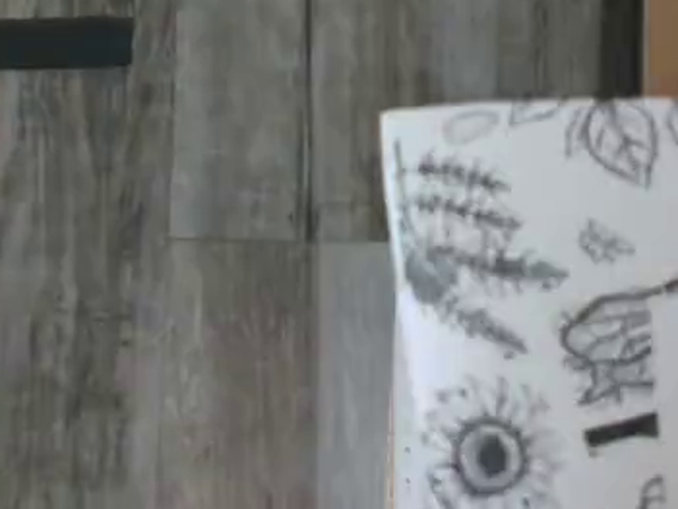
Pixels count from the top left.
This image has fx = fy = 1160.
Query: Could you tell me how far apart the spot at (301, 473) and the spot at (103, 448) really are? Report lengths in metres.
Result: About 0.07 m.
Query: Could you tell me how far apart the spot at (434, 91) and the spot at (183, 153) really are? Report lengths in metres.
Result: About 0.09 m.
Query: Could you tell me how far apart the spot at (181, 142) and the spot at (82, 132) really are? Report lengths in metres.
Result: About 0.04 m.
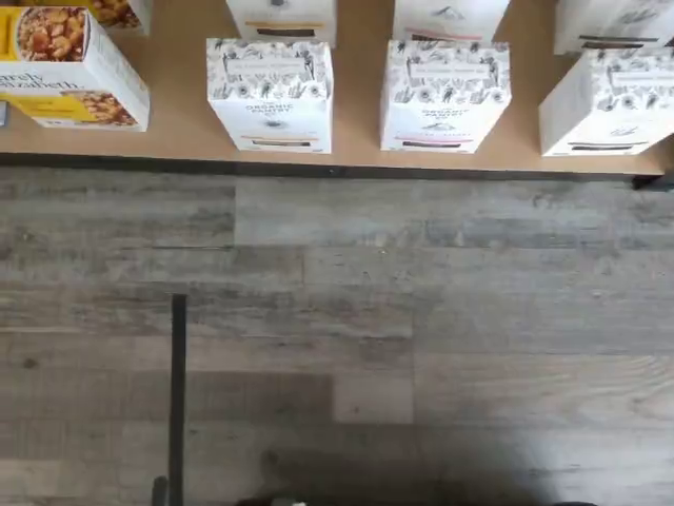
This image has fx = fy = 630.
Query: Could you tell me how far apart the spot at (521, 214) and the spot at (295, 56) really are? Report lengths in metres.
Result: About 0.41 m.
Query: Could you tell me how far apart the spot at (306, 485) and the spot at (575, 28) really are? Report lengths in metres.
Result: About 0.66 m.
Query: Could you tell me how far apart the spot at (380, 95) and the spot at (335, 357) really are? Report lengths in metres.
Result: About 0.35 m.
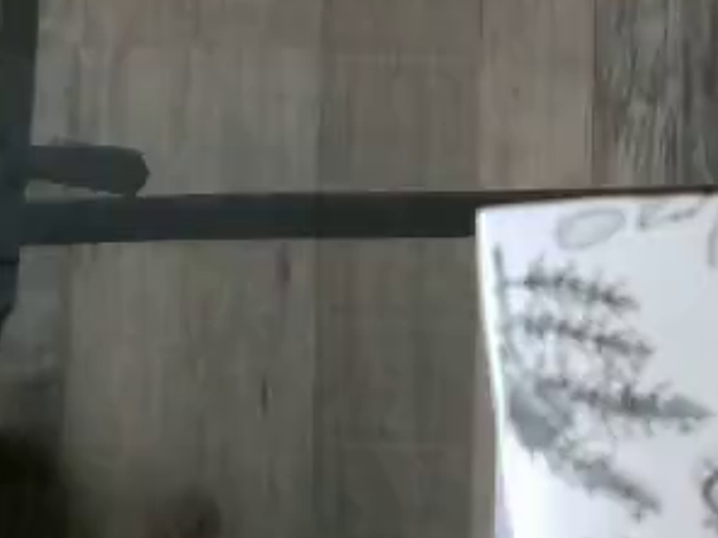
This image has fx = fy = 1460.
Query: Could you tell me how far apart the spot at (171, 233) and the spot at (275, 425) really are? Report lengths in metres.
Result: About 0.09 m.
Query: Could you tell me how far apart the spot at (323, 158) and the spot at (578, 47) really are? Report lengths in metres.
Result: About 0.11 m.
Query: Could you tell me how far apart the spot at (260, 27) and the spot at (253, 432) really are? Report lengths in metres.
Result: About 0.17 m.
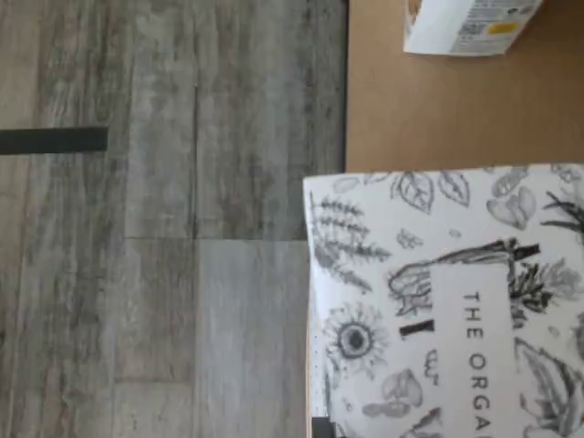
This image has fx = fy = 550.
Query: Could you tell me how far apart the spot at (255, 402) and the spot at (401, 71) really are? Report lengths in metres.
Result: About 0.23 m.
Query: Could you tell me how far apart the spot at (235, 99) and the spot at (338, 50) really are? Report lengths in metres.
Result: About 0.08 m.
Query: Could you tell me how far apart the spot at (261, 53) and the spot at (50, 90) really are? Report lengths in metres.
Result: About 0.16 m.
